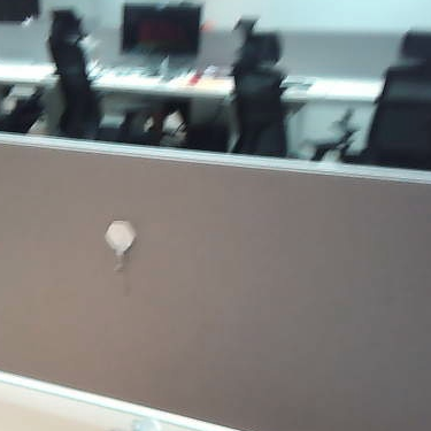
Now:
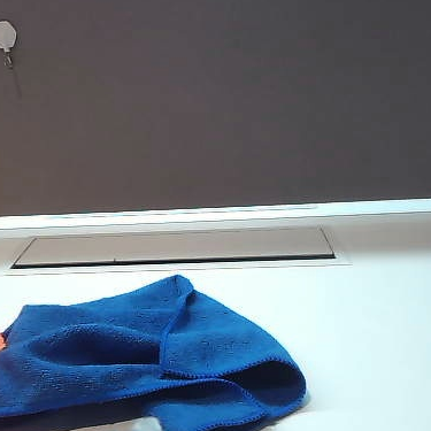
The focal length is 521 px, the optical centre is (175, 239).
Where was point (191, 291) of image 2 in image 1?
out of view
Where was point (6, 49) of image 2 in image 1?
[119, 251]
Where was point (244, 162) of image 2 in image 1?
[372, 420]
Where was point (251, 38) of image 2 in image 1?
[408, 300]
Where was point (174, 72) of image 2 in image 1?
[303, 312]
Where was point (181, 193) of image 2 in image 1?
[288, 428]
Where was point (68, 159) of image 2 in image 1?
[167, 363]
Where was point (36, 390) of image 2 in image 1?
out of view
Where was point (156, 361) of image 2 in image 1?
out of view
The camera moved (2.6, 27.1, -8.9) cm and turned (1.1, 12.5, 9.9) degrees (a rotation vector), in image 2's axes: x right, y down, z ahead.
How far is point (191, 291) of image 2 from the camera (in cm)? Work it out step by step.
Same point in image 1: out of view, so can't triangulate
Estimated depth: about 47.7 cm
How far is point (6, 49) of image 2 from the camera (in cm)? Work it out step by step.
Same point in image 1: (119, 251)
Lens distortion: small
Without the rotation = (119, 251) rotated by (-1.1, -12.5, -9.9) degrees = (4, 282)
Disparity in y = 282 - 49 = 233 px
Pixels from centre = 282 - 239 = 43 px
Depth = (focal length * move down - pixels from centre * move ahead) / disparity = (521 * 27.1 - 43 * (-8.9)) / 233 = (14119.1 - (-382.7)) / 233 = 14501.8 / 233 = 62.2 cm
